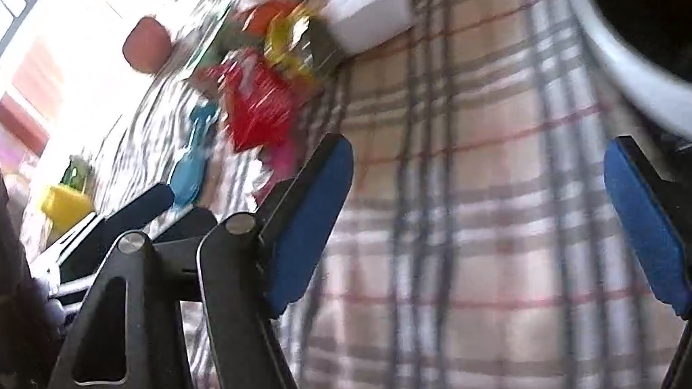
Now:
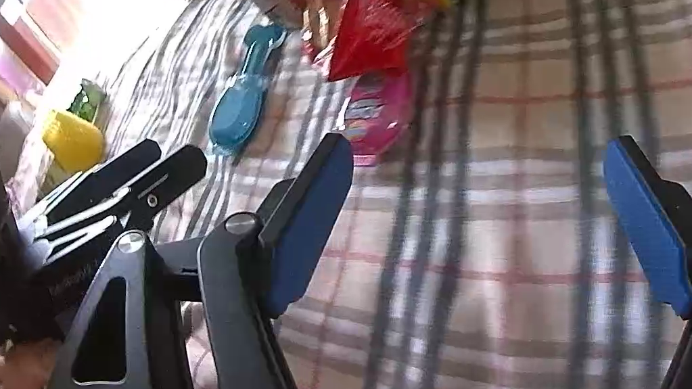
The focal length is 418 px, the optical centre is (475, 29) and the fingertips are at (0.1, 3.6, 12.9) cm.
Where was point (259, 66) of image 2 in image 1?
[201, 139]
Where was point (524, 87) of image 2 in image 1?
[368, 151]
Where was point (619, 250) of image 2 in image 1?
[417, 280]
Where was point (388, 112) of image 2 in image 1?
[276, 176]
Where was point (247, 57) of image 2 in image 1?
[191, 133]
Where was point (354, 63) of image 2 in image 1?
[250, 139]
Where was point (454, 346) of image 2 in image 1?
[315, 348]
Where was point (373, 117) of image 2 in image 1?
[266, 180]
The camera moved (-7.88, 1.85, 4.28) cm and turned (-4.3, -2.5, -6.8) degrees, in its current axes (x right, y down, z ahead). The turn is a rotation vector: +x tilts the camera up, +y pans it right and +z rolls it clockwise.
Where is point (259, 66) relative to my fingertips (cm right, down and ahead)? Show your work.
In image 1: (201, 139)
Lens distortion: too large to triangulate
Estimated depth ≈ 27.4 cm
Right of the camera ≈ -15.7 cm
Down from the camera ≈ 2.7 cm
From the fingertips = (right, down, depth) − fingertips = (-15.7, 2.7, 27.4) − (0.1, 3.6, 12.9) = (-15.8, -0.9, 14.5) cm
Would the fingertips close on that exact spot? no
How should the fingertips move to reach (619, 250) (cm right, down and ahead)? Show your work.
In image 1: (417, 280)
Lens distortion: too large to triangulate
Estimated depth ≈ 12.2 cm
Right of the camera ≈ 4.9 cm
Down from the camera ≈ 7.6 cm
From the fingertips = (right, down, depth) − fingertips = (4.9, 7.6, 12.2) − (0.1, 3.6, 12.9) = (4.8, 4.0, -0.7) cm
Would the fingertips close on that exact spot? no
